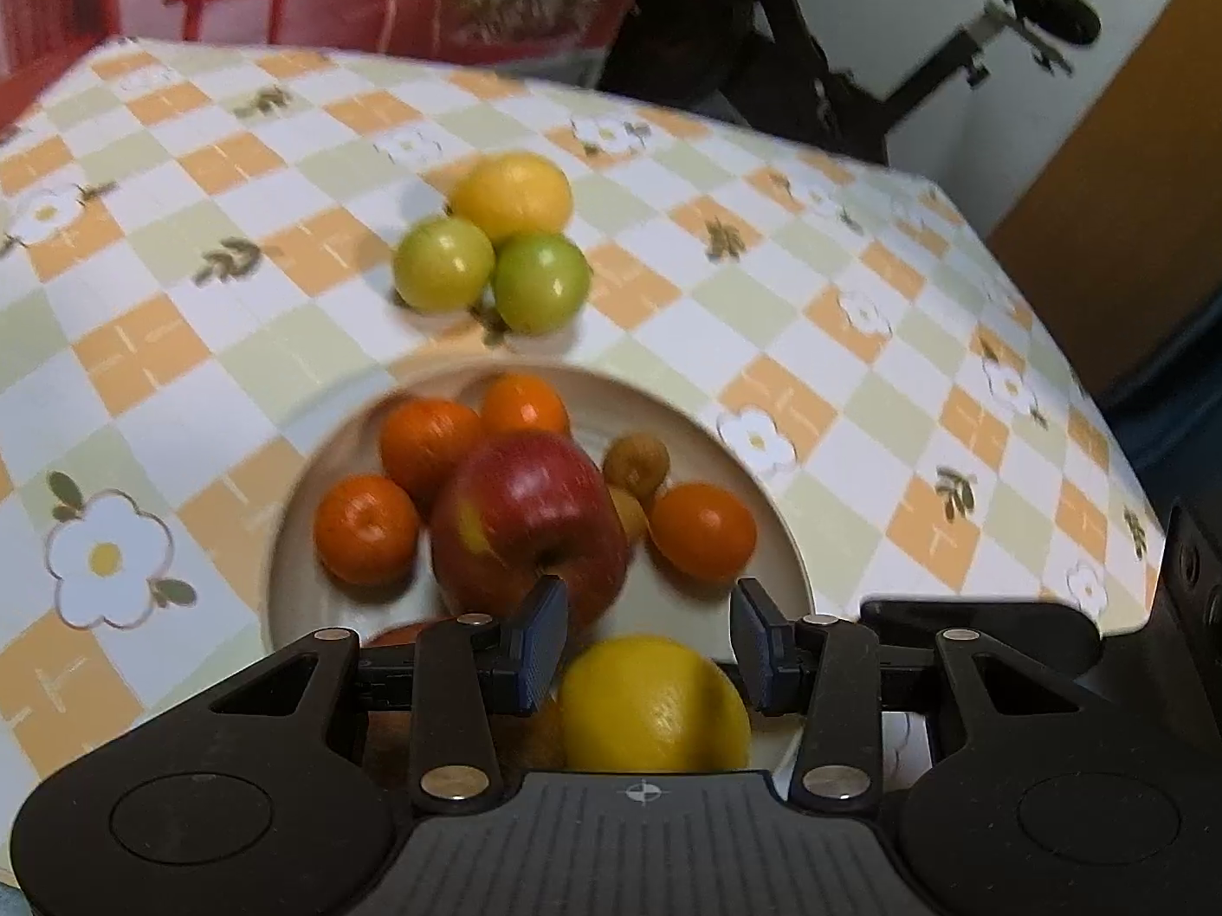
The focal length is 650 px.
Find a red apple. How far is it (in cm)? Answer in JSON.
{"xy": [526, 508], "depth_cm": 17.4}
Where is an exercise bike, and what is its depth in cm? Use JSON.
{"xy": [689, 39], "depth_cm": 121.9}
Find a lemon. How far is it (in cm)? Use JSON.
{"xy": [516, 191], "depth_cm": 29.3}
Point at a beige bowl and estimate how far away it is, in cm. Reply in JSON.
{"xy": [304, 597], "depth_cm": 18.8}
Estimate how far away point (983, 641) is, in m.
0.091
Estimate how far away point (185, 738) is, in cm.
5.7
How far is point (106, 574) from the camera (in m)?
0.171
